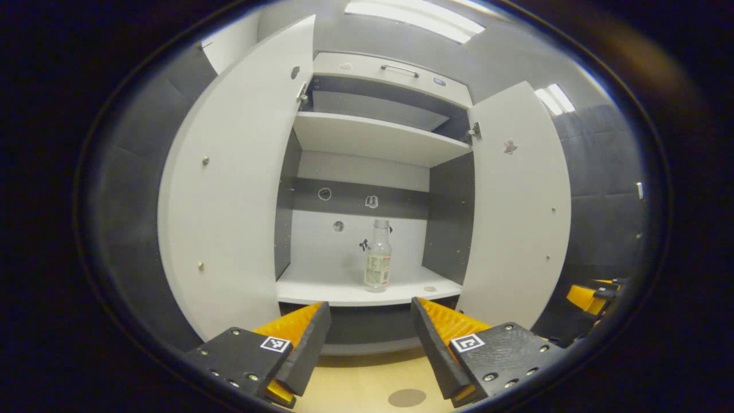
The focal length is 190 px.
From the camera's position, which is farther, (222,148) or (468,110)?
(468,110)

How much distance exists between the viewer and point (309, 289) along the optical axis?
1.319ft

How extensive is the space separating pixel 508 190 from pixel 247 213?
492 mm

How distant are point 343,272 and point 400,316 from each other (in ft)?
1.027

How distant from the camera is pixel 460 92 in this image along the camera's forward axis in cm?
42.4

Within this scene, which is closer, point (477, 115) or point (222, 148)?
point (222, 148)

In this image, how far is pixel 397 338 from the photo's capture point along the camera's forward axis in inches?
17.82

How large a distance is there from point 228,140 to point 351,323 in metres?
0.678

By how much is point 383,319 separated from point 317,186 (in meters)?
0.612

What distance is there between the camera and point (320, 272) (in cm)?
54.4

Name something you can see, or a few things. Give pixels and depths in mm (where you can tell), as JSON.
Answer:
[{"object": "open cabinet", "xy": [395, 71]}, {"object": "bottle", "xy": [377, 256], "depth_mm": 428}, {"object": "wooden table", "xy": [356, 379]}, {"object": "round coaster", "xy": [406, 397]}]

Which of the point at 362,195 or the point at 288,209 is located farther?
the point at 362,195

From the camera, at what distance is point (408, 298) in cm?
39.5

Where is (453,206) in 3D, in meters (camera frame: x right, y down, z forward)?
(0.283, -0.013, 0.545)

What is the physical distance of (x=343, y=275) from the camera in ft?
1.785

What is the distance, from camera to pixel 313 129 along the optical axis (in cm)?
43.3

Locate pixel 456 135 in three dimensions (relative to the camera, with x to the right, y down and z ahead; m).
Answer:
(0.299, -0.284, 0.509)

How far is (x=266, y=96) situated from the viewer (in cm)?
17.3
